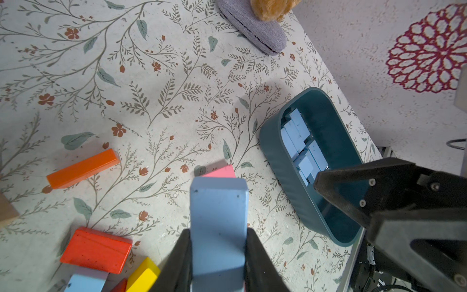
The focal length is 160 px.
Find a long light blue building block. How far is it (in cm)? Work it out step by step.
Position in the image: (218, 195)
Endpoints: (190, 234), (246, 234)
Size in the image = 246 - 190 = 56 px
Actual size ≈ 2.6 cm
Depth = focal length · actual size / size in the image = 160 · 2.6 / 56 = 7.4 cm
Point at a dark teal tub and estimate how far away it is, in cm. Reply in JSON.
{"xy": [321, 217], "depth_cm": 25.5}
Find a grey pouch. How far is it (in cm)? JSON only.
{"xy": [265, 33], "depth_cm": 32.7}
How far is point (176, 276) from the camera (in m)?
0.063
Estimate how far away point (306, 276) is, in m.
0.306
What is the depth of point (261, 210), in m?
0.289
